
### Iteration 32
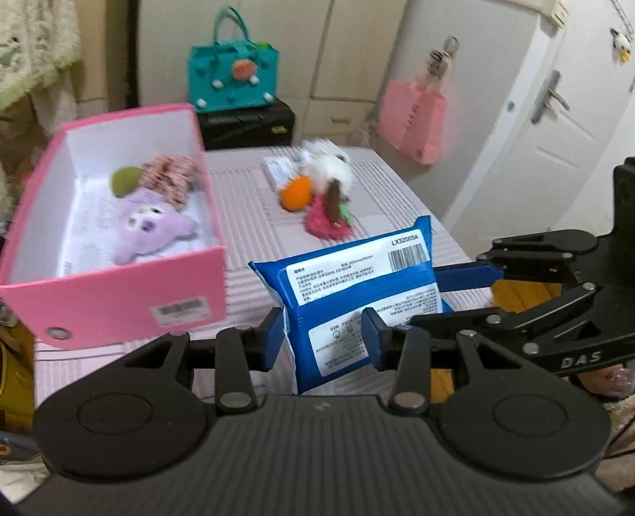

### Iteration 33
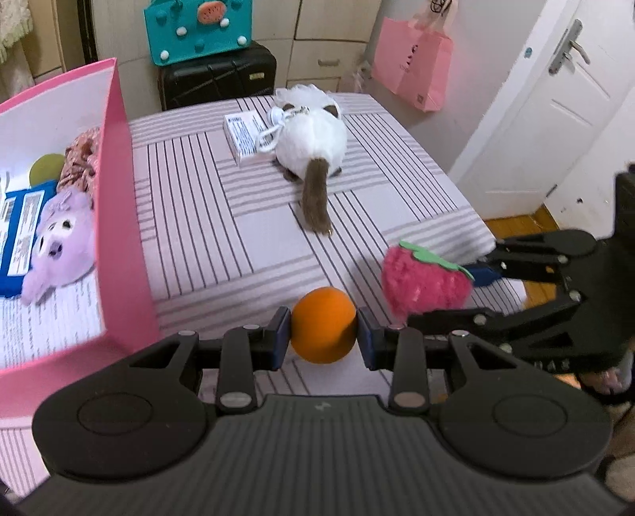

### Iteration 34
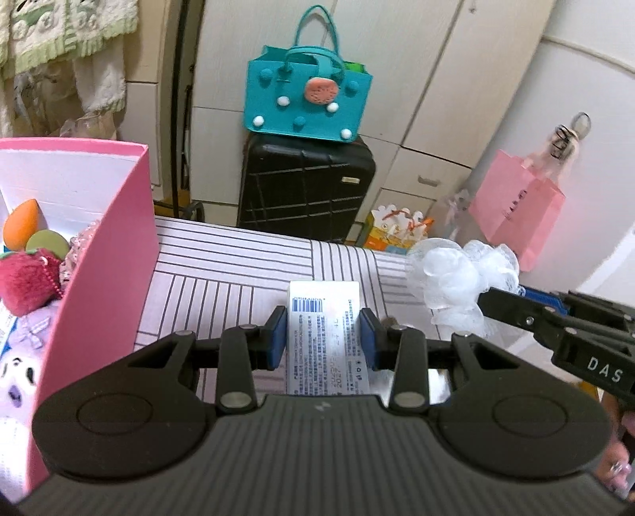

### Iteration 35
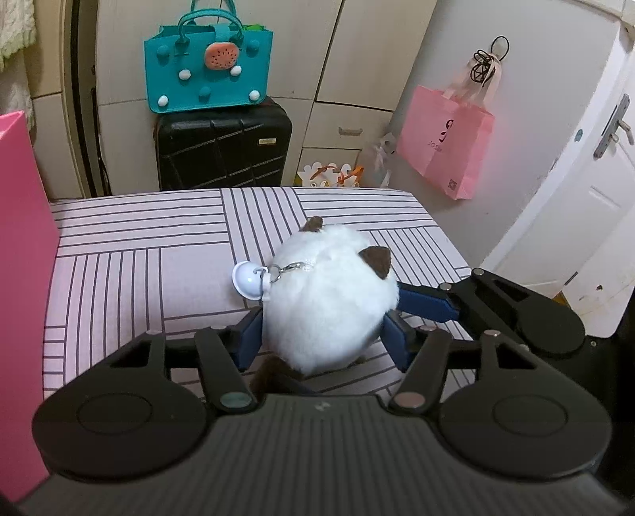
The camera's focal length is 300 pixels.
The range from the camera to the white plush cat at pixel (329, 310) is 13.0 centimeters.
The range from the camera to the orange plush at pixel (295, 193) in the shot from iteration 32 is 38.9 centimeters.
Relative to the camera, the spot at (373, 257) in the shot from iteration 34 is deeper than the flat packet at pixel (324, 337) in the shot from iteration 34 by 17.9 centimeters.
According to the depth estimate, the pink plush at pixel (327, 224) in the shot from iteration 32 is 36.7 centimeters from the camera.
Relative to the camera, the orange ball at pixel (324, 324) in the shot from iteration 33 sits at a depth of 13.6 centimeters.
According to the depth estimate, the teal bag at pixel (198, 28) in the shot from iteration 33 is 58.2 centimeters from the camera.
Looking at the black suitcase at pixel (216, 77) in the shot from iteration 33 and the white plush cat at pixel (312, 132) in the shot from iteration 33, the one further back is the black suitcase.
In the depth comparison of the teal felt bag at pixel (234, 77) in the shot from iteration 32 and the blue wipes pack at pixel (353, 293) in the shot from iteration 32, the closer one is the blue wipes pack.
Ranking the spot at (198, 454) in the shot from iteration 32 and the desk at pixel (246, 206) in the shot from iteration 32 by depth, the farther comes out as the desk at pixel (246, 206) in the shot from iteration 32.
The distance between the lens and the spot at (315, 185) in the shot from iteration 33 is 24.8 centimeters.
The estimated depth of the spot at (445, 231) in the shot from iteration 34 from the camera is 106.4 centimeters.
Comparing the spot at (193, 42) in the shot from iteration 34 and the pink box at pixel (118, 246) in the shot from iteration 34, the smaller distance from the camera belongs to the pink box at pixel (118, 246) in the shot from iteration 34.
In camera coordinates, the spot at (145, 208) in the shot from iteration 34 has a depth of 18.8 centimeters.
